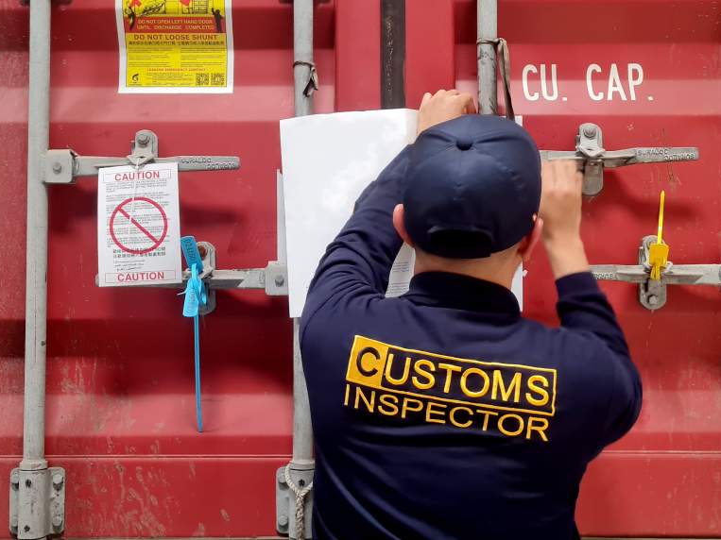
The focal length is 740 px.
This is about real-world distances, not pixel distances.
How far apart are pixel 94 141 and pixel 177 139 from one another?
18 cm

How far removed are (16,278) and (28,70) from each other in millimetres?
439

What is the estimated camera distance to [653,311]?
149 cm

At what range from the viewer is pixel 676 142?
59.0 inches

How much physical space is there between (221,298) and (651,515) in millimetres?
959

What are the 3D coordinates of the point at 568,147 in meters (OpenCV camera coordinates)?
(0.42, -0.25, 1.50)

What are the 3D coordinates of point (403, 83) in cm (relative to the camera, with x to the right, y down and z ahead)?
(8, -36, 142)

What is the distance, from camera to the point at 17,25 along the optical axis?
1.57 meters

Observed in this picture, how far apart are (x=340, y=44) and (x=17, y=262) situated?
31.6 inches

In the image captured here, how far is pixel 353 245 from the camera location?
1154 millimetres

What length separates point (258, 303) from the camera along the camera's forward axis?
1.50 meters

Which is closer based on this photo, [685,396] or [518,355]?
[518,355]

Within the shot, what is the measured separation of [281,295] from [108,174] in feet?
1.35

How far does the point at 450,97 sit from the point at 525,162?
12.3 inches

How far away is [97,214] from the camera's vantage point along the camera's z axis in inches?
57.9

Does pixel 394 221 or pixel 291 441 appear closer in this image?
pixel 394 221

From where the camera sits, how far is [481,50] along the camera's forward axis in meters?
1.39

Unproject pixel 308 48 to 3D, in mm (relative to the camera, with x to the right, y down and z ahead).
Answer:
(-99, -426, 1422)

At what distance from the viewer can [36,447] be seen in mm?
1425

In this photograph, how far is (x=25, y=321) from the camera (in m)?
1.48

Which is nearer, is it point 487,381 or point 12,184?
point 487,381
